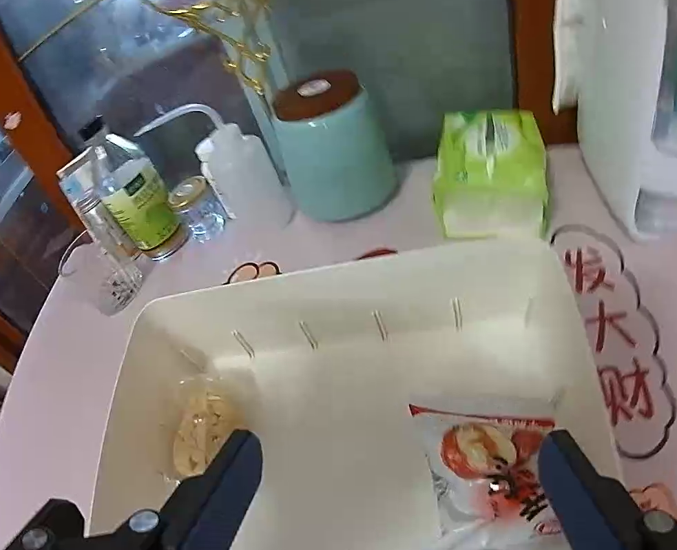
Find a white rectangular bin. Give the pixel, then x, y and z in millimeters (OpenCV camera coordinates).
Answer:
(137, 371), at (-160, 70, 298)

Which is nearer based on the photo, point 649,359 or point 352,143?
point 649,359

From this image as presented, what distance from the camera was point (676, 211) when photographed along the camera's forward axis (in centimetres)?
28.3

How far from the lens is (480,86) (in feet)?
1.47

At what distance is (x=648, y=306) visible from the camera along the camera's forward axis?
280 millimetres

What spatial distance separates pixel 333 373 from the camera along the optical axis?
0.33 m

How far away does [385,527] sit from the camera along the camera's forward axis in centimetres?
24.0

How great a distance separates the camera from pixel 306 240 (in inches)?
17.69

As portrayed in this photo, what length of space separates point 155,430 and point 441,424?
8.72 inches

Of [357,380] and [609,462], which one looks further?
[357,380]

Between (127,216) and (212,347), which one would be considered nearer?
(212,347)

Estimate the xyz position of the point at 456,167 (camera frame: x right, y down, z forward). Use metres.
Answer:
(0.102, -0.097, 0.357)

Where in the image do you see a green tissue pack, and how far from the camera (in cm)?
[492, 174], 33.4 cm

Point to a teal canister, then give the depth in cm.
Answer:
(337, 150), 38.5 cm

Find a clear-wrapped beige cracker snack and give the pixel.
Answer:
(199, 433)

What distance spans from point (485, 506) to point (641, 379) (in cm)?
16.4

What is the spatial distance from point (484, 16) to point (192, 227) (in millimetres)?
417

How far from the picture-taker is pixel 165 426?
0.31 metres

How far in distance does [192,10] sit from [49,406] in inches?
19.14

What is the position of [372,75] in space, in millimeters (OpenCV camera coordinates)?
(33, -233, 450)

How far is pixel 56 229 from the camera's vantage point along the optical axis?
1.37 metres
